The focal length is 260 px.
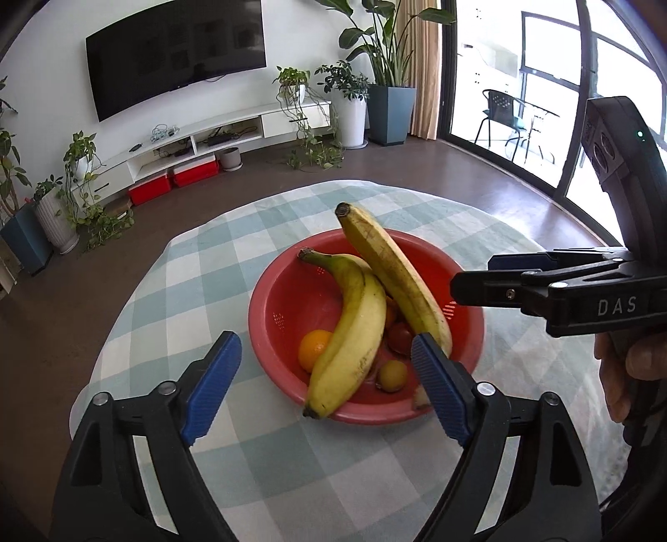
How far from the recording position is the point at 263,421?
0.181 m

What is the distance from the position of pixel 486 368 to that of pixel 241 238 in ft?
1.139

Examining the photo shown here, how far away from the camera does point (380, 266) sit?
20.0cm

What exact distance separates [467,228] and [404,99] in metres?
1.931

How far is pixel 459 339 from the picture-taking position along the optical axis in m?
0.180

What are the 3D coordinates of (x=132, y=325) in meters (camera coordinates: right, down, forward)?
(-0.237, 0.071, 0.246)

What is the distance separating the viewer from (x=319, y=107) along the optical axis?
1593 millimetres

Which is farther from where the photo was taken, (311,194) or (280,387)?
(311,194)

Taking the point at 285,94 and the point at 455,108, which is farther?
the point at 455,108

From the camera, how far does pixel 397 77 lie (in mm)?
1583

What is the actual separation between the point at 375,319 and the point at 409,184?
4.942 feet

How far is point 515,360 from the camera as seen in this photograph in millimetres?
195

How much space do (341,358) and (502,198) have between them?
71.60 inches

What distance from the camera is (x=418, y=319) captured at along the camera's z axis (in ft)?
0.607

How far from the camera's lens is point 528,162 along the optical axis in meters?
1.755

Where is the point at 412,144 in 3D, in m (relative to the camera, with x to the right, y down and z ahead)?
(0.790, -1.109, 2.054)

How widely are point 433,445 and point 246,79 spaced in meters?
2.160

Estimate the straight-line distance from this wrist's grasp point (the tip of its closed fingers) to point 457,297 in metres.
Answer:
0.077

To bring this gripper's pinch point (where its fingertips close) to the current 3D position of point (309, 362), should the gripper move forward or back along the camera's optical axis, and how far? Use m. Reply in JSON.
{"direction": "forward", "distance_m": 0.064}

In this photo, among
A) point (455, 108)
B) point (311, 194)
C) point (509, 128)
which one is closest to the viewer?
point (311, 194)

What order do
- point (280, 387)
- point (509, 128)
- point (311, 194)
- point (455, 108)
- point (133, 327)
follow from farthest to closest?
point (455, 108)
point (509, 128)
point (311, 194)
point (133, 327)
point (280, 387)

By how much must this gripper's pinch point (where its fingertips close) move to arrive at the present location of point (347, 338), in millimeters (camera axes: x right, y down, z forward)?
(14, 8, 22)

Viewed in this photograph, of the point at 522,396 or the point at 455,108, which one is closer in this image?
the point at 522,396

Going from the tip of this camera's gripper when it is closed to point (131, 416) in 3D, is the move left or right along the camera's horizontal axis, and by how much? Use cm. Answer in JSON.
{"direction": "left", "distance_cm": 5.8}

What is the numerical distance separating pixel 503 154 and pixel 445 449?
2.645 meters

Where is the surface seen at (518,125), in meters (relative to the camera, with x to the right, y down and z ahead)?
(1.853, -1.360, 1.665)

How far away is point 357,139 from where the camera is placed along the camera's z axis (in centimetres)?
188.1
